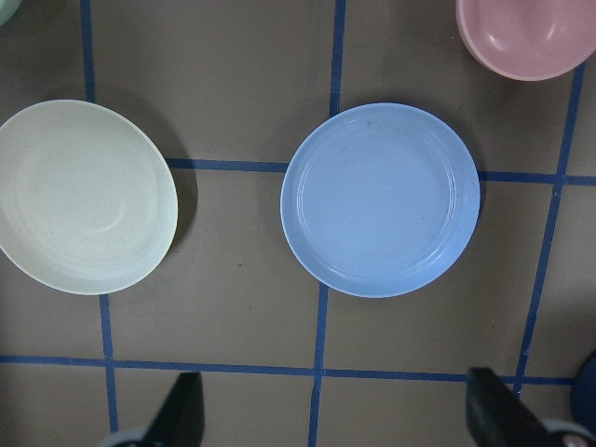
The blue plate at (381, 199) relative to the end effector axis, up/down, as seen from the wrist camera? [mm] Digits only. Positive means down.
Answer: -56
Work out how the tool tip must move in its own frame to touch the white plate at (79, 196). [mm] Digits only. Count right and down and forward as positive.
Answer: -245, -60, 301
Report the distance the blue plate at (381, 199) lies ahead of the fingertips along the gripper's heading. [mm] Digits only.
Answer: 299
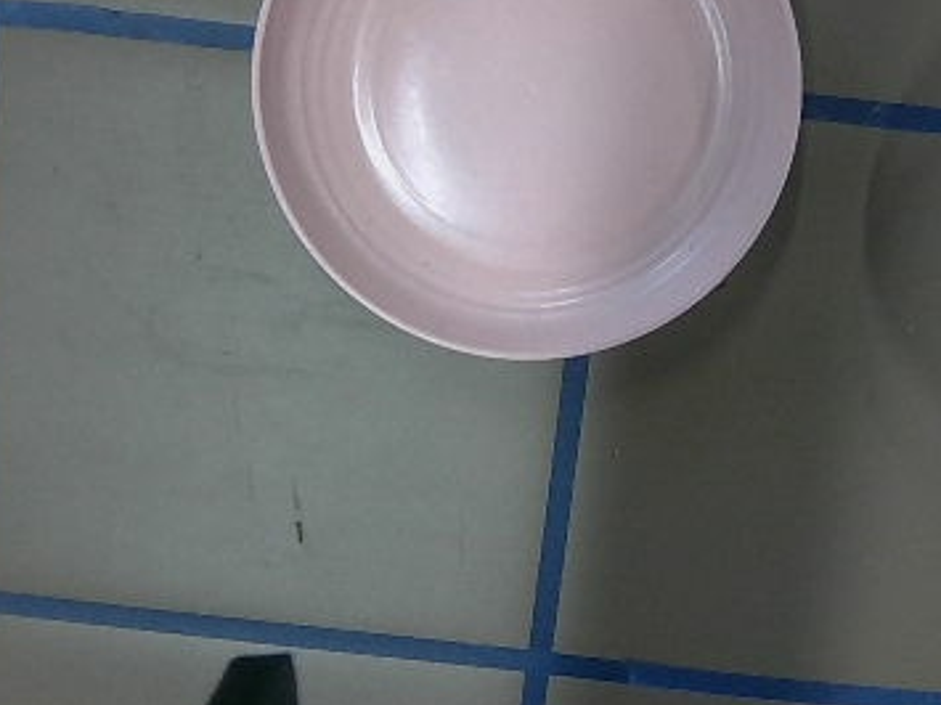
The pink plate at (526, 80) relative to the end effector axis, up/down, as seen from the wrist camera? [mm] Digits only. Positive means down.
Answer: -83
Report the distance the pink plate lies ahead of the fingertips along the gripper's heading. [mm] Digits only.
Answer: 323
